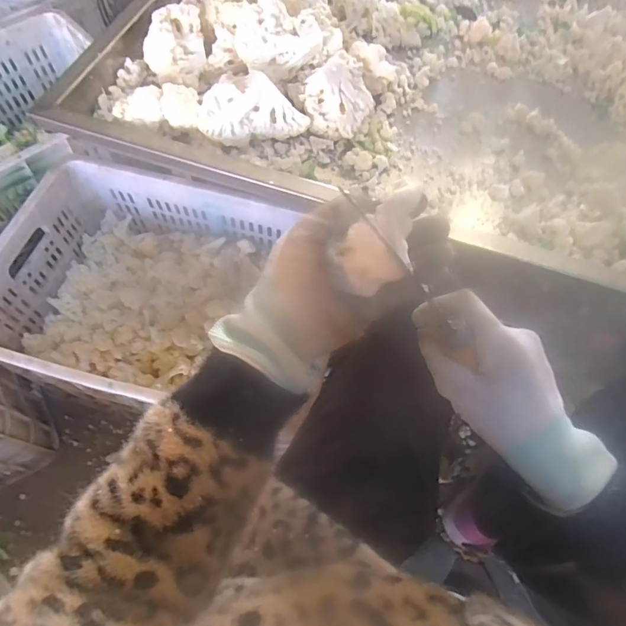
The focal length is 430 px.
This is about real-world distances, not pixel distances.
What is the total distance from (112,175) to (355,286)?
596 mm

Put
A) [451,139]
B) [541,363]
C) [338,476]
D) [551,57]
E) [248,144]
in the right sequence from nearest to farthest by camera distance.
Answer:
[541,363] < [338,476] < [248,144] < [451,139] < [551,57]

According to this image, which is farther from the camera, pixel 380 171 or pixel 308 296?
pixel 380 171

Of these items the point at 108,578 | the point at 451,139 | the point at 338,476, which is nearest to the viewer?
the point at 108,578

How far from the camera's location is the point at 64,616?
0.214 meters

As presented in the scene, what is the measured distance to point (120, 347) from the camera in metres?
0.704

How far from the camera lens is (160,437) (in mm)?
255

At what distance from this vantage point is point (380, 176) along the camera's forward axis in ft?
1.853

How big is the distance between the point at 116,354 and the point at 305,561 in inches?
19.50

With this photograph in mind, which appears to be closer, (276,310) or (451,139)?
(276,310)

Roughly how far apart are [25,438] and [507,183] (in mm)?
793

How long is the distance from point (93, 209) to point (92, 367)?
0.973 feet

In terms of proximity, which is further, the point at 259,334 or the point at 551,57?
the point at 551,57

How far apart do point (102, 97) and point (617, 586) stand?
711mm

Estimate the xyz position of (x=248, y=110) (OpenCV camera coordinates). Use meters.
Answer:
(-0.078, -0.244, 0.522)

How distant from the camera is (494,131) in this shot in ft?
1.990

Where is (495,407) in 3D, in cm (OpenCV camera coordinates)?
(11.7, 6.0, 27.7)

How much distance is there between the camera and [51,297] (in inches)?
28.27

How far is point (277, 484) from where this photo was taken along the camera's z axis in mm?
383

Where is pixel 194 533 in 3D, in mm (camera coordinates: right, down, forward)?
(-69, 129, 252)

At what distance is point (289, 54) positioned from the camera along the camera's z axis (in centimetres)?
53.9

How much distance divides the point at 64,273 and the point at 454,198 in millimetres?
654

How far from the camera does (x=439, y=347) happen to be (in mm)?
296
